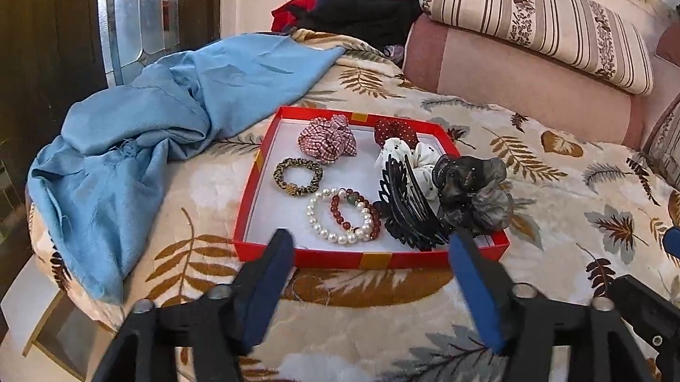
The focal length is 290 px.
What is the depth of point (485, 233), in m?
0.277
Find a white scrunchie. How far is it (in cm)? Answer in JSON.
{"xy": [424, 159], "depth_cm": 35.3}
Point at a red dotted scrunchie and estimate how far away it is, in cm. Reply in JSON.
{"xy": [396, 131], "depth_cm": 39.2}
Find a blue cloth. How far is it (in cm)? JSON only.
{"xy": [155, 126], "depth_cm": 28.2}
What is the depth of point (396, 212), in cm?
27.4
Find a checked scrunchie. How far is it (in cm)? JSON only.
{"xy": [328, 140], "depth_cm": 34.7}
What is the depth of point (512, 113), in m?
0.691
